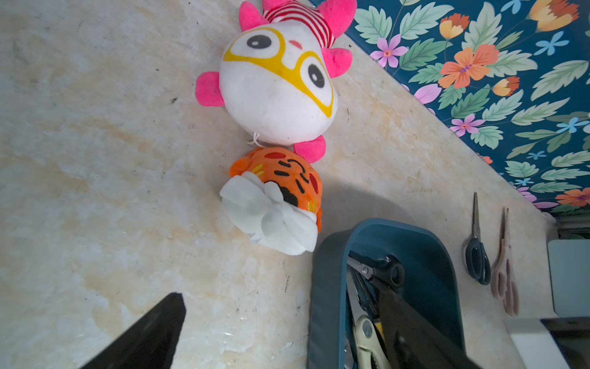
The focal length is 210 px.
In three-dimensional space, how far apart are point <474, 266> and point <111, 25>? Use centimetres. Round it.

Around 60 cm.

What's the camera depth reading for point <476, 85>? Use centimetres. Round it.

About 38 cm.

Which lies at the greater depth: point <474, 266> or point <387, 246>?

The more distant is point <474, 266>.

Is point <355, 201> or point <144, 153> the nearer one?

Point <144, 153>, it seems.

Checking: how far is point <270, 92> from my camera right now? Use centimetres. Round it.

It's about 18 cm away.

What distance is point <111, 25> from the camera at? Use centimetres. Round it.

Close to 20 cm.

